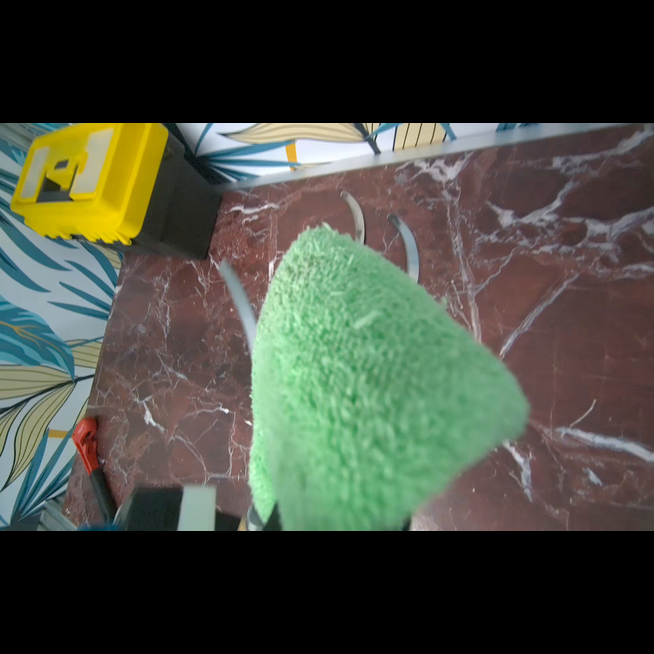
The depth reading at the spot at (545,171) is 28.1 cm.
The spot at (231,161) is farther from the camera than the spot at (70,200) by 10.2 cm.
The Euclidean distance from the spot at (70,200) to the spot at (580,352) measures 70.5 cm.
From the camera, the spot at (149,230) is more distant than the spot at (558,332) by 10.9 cm.
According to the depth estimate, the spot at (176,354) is 46.7 cm from the camera.
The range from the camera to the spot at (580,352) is 24.4 cm.
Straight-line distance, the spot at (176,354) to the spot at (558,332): 59.8 cm.
